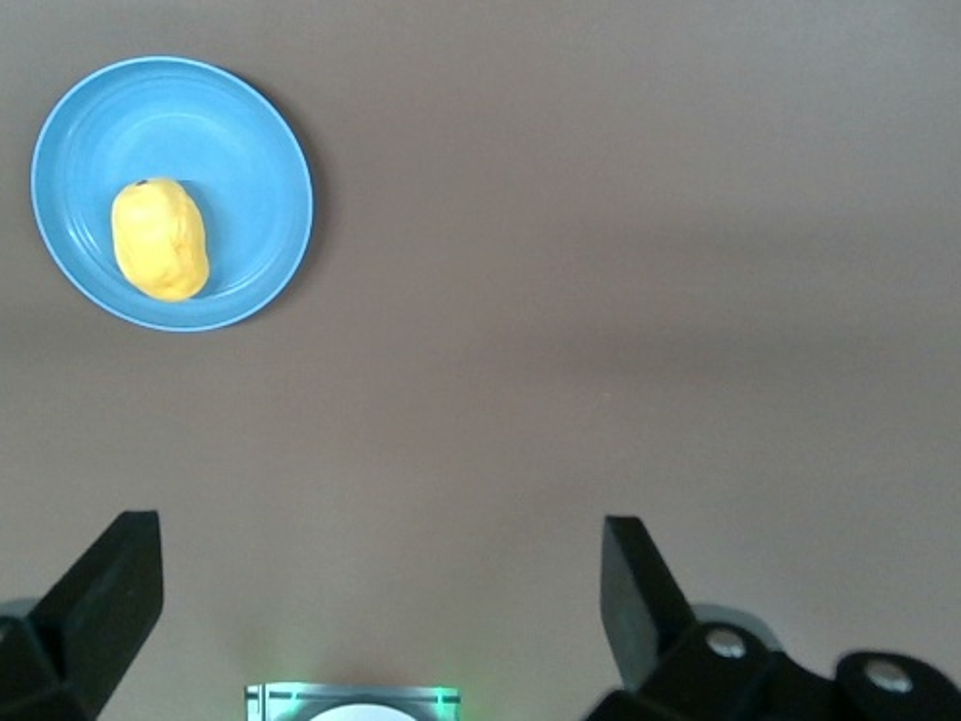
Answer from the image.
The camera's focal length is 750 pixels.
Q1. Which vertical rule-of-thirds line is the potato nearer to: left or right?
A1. left

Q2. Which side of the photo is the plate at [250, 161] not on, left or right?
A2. right

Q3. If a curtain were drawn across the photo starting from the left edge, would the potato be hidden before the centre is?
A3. yes

